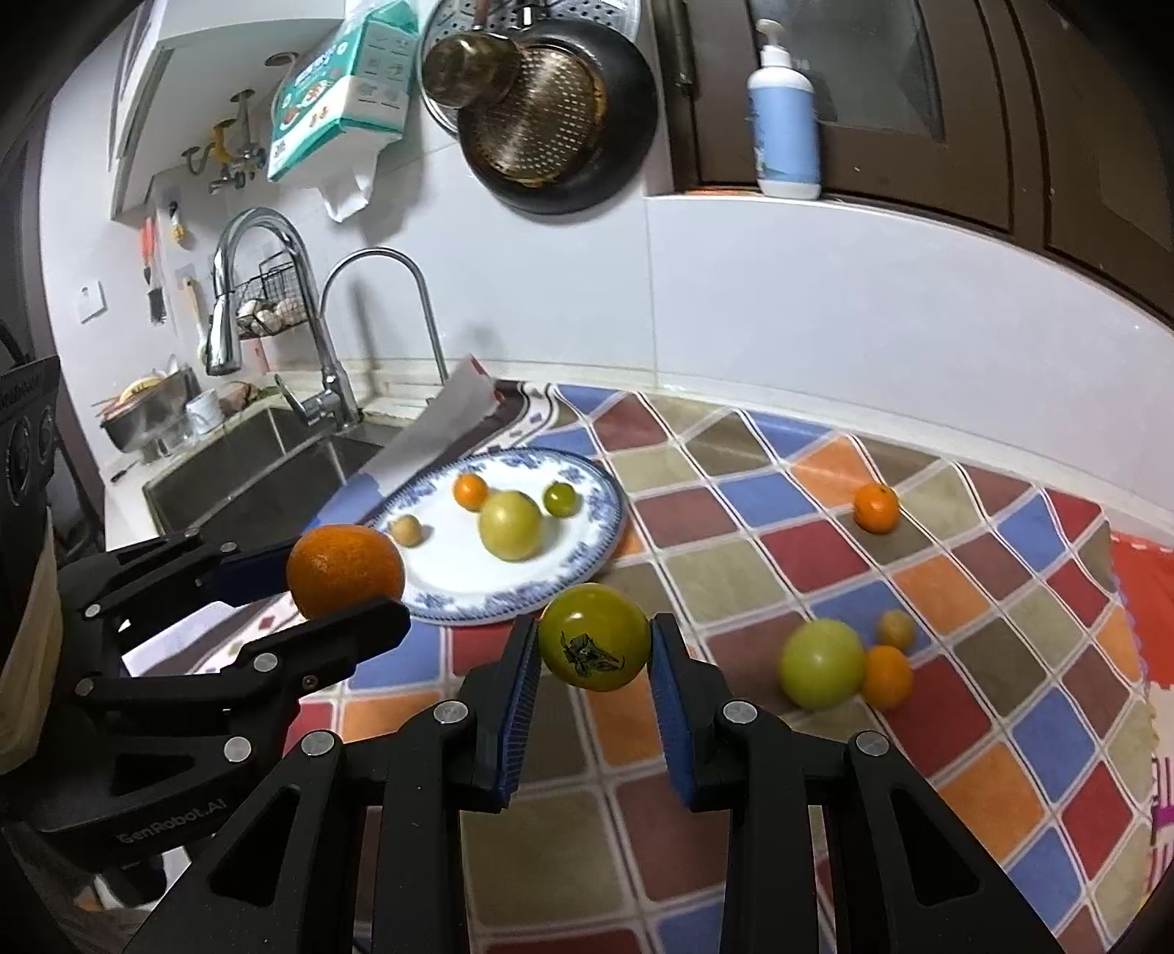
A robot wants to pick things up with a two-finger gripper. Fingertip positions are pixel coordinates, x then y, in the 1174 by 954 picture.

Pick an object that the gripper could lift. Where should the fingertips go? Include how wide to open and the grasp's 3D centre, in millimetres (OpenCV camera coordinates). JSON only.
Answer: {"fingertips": [[874, 642], [875, 732]], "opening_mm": 62, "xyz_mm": [160, 102, 206]}

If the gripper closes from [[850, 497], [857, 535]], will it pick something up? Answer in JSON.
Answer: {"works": false, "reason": "slips"}

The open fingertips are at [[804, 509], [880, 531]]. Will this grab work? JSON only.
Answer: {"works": false, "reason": "finger_hits_object"}

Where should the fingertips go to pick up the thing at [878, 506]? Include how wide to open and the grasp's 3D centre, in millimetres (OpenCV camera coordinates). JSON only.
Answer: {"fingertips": [[834, 516], [911, 520]], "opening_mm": 73, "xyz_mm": [230, 11, 320]}

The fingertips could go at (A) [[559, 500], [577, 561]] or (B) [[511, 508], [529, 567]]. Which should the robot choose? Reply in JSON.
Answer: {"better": "B", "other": "misses"}

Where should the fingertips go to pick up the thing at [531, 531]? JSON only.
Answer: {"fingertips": [[473, 539], [555, 536]]}

